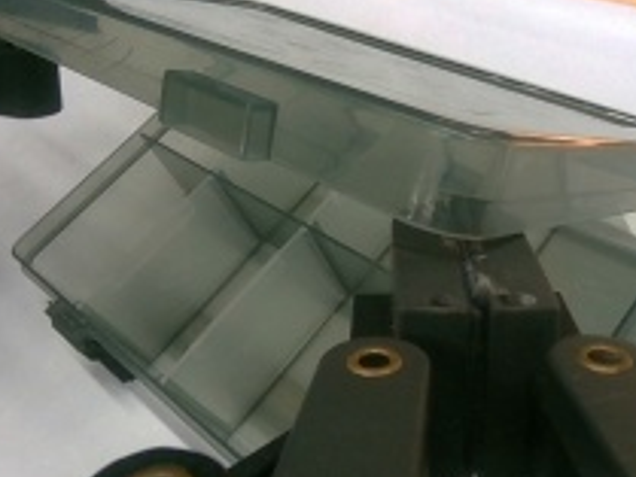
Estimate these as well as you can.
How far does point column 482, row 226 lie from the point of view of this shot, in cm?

9.1 cm

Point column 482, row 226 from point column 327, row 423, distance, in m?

0.040 m

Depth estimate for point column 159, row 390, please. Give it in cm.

18.7 cm

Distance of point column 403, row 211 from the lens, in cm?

9.6 cm

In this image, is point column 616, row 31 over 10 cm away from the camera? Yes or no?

yes

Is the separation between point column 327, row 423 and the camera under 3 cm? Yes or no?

no

